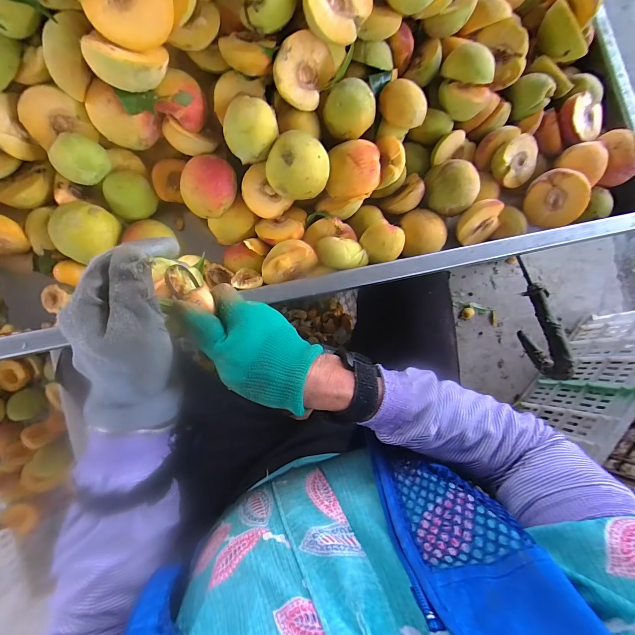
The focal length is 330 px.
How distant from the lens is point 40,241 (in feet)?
1.215

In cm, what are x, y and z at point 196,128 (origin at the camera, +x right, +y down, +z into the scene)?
(-12.9, -20.1, 34.6)

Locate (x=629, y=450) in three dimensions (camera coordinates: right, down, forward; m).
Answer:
(0.565, 0.241, 0.588)

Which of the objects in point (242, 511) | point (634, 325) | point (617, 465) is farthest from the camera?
point (634, 325)

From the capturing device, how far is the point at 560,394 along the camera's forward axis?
78.1 cm

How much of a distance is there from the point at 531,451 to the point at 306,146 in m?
0.348

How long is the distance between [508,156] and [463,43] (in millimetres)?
137

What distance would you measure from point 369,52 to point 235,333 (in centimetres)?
35.7

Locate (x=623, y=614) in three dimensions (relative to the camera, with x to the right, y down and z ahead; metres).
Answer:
(0.154, 0.149, 0.164)

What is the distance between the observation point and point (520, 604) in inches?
6.48

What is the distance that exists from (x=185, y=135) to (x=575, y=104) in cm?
48.1

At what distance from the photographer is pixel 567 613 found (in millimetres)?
156

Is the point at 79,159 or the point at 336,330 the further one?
the point at 336,330

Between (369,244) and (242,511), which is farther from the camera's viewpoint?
(369,244)

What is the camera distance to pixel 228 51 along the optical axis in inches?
12.31

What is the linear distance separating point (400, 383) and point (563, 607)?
149 mm

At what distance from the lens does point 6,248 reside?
374 millimetres

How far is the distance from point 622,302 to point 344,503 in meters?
1.144

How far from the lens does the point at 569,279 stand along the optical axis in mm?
930

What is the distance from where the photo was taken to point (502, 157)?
1.331ft

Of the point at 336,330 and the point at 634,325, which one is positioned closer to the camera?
the point at 336,330

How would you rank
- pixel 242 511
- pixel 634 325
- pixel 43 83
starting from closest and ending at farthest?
pixel 242 511, pixel 43 83, pixel 634 325

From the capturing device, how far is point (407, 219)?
0.413 m
